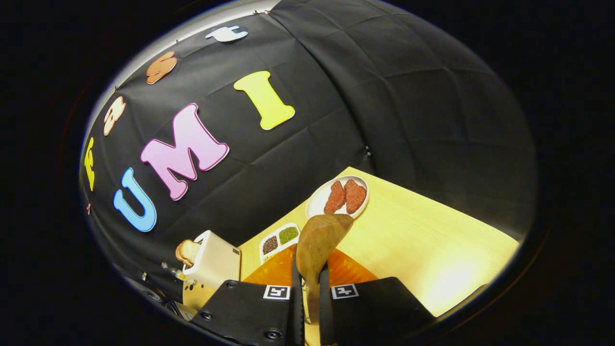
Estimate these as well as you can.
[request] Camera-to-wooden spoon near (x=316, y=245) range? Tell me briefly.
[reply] 9.1 cm from the camera.
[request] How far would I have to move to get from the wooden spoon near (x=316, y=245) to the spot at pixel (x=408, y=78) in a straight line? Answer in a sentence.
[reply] That's roughly 71.6 cm.
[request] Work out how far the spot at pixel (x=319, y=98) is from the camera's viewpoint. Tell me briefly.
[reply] 63.7 cm from the camera.
